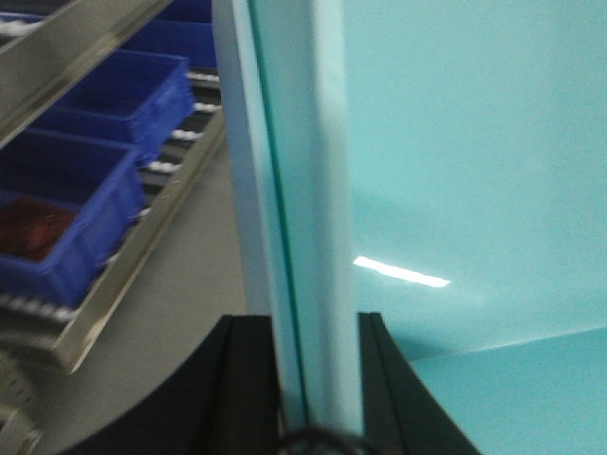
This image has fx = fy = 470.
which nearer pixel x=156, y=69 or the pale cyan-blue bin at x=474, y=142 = the pale cyan-blue bin at x=474, y=142
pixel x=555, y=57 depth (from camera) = 20.3 cm
